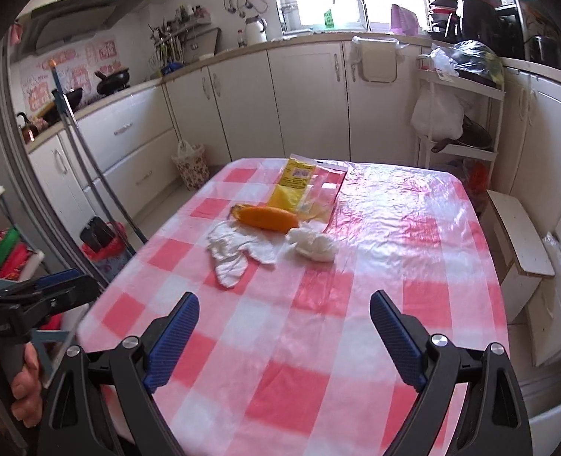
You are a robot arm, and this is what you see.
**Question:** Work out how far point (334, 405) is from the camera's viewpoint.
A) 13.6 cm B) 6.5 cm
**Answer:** A

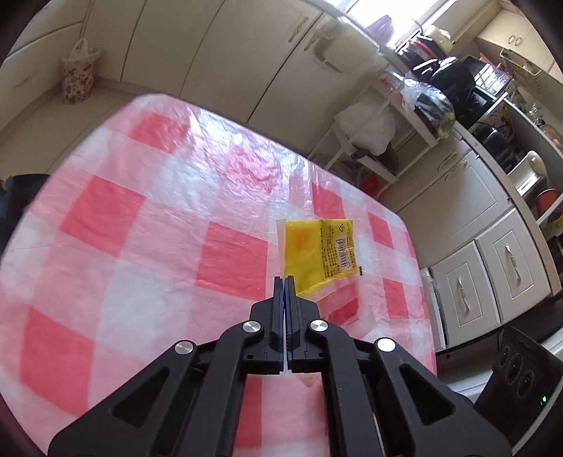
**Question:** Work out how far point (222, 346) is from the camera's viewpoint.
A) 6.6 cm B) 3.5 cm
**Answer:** A

